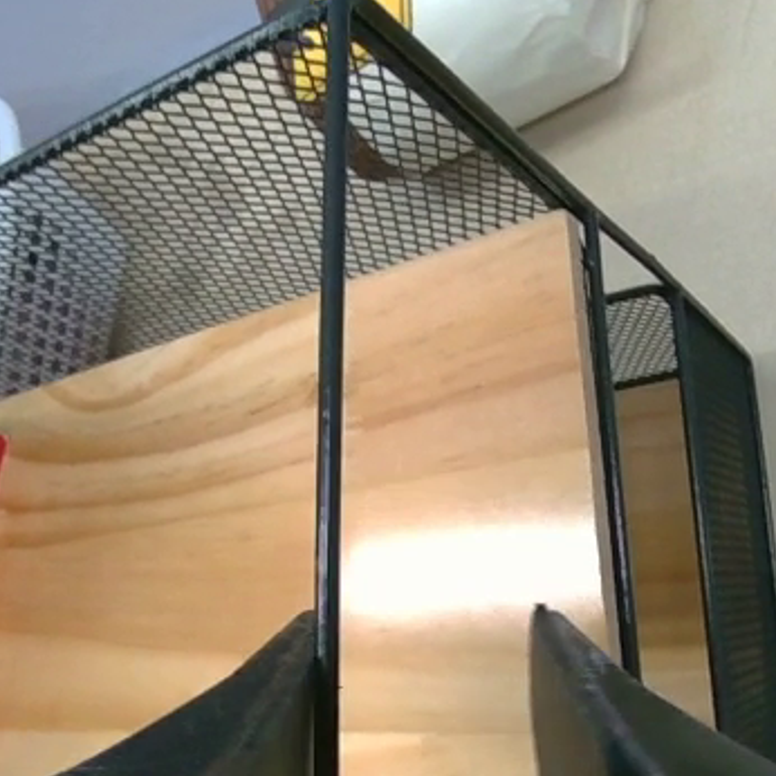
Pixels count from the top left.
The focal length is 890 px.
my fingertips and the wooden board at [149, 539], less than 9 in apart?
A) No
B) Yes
B

